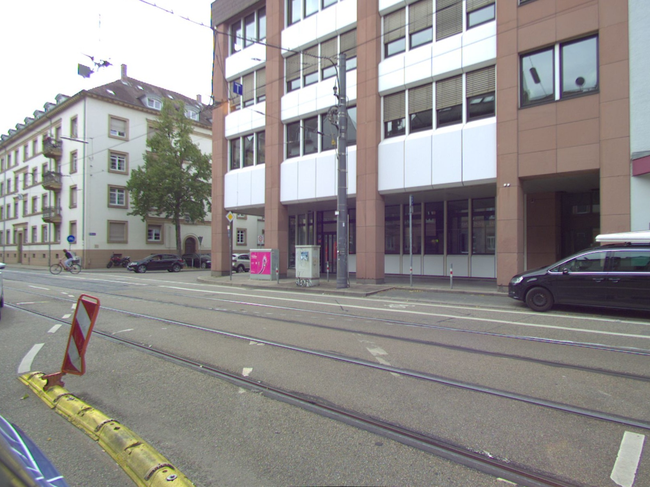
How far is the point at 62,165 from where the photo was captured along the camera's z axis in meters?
40.7

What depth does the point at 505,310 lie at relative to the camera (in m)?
10.7

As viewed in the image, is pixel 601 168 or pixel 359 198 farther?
pixel 359 198

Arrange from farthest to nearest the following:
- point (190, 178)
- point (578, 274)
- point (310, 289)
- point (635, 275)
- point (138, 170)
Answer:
point (190, 178) → point (138, 170) → point (310, 289) → point (578, 274) → point (635, 275)

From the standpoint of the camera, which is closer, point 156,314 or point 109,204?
point 156,314

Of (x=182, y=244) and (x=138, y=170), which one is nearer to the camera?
(x=138, y=170)

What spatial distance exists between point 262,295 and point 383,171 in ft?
22.6

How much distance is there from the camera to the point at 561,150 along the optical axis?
12.2 m

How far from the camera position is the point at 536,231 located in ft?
53.4

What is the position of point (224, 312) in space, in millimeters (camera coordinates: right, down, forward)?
(-2513, 1681, 10313)

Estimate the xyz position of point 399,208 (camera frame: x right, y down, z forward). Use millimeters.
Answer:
(4425, -2012, 23939)

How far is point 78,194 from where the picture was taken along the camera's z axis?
3780 centimetres

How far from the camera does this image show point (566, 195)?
16462mm

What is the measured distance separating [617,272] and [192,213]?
105ft

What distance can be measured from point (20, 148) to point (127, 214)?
2603 cm

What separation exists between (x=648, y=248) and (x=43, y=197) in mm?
51704

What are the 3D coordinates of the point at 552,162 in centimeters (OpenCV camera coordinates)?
(712, -245, 1236)

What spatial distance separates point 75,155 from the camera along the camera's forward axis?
38.7m

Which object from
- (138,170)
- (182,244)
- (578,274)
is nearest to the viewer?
(578,274)

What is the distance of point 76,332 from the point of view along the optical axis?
7.62 meters

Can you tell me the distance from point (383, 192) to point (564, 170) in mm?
6725

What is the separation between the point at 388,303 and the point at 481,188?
6.22m

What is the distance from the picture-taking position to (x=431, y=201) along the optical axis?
63.2ft
